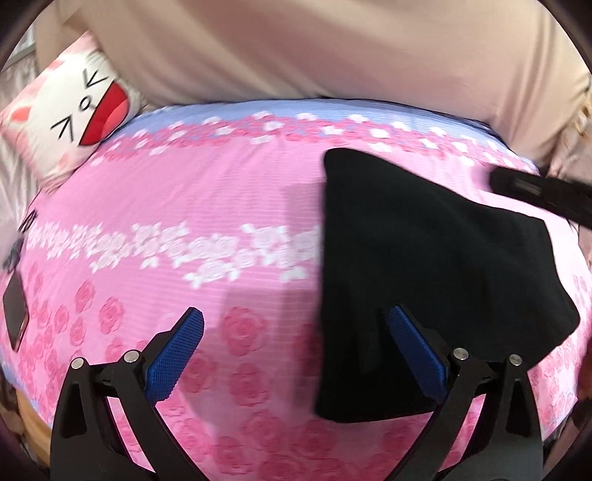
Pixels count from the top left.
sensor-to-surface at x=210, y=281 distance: 0.186 m
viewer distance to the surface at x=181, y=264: 0.195 m
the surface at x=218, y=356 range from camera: 0.147 m
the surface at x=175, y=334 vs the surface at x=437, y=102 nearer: the surface at x=175, y=334
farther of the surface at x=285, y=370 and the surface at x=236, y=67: the surface at x=236, y=67
